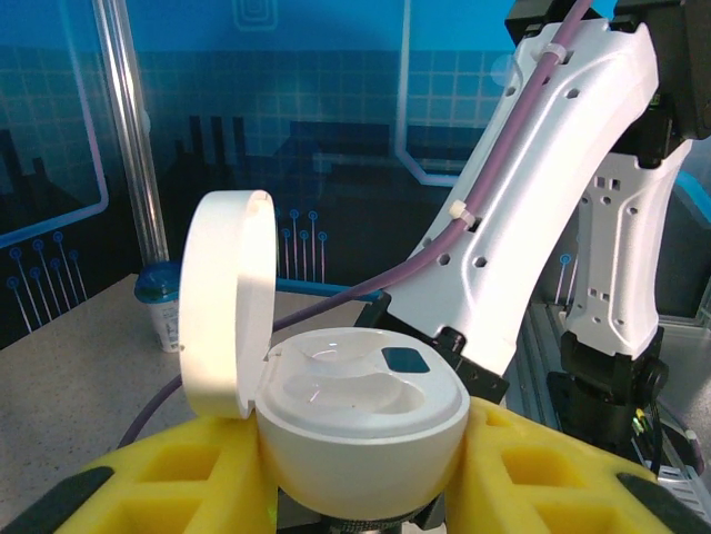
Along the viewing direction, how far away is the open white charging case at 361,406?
The camera is separated from the open white charging case at 361,406 by 2.8 in.
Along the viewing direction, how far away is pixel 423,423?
The camera is separated from pixel 423,423 by 2.6 in.
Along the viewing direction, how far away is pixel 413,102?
The camera is separated from pixel 413,102 by 27.0 in.
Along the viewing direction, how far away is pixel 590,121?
The camera is separated from pixel 590,121 by 8.1 in.
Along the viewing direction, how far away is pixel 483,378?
The camera is separated from pixel 483,378 by 7.8 in.
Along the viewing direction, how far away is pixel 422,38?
The camera is separated from pixel 422,38 by 25.5 in.
